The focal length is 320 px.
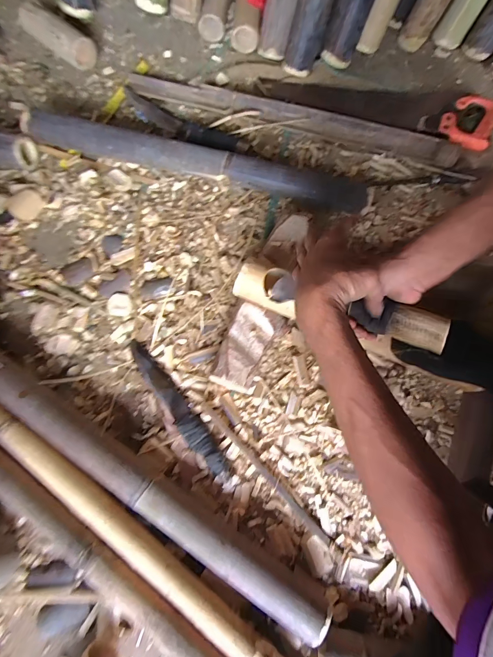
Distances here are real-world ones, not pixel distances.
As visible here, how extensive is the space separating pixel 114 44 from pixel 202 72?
0.202 meters

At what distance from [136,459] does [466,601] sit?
424mm

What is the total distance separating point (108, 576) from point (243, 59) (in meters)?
0.961

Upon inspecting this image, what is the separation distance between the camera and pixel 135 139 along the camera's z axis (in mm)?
574

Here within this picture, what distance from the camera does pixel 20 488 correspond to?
474 millimetres

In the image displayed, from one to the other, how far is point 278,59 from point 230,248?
1.423ft

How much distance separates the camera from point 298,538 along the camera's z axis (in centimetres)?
50.4

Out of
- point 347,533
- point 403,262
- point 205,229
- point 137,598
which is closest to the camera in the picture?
point 403,262

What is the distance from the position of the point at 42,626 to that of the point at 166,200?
705 mm

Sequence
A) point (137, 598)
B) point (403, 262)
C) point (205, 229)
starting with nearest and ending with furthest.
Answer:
point (403, 262)
point (137, 598)
point (205, 229)

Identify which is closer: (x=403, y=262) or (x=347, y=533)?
(x=403, y=262)

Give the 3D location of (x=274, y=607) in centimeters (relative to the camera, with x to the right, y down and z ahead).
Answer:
(3.7, 37.6, 43.8)

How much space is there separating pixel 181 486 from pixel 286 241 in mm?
435

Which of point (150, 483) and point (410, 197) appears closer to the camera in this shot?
point (150, 483)

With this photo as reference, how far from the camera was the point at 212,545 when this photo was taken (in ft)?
1.490

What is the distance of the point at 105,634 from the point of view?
46.5 centimetres

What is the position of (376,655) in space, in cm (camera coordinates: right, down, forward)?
(17.3, 43.2, 42.9)

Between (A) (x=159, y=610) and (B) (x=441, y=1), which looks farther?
(B) (x=441, y=1)

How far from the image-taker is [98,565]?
1.475ft

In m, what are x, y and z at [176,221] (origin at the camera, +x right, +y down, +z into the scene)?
(-0.133, -0.204, 0.605)

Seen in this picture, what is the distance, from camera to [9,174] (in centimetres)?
61.6

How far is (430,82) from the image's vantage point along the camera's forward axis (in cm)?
70.5

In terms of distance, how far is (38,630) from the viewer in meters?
0.474
